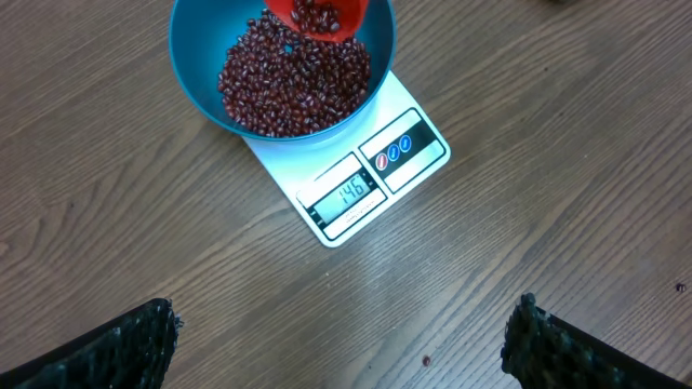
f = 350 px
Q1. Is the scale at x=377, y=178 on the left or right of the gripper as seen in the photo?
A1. right

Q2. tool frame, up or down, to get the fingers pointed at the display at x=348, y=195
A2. down

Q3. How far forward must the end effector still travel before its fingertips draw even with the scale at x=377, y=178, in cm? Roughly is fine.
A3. about 24 cm

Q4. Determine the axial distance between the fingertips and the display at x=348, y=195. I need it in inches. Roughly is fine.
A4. about 9 in

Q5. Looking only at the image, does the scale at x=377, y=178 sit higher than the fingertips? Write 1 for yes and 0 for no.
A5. 1

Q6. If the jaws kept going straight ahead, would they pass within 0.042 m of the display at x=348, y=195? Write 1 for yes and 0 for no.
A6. 0

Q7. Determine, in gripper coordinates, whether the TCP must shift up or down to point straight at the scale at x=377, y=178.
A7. down

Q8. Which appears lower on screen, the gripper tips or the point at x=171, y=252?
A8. the gripper tips

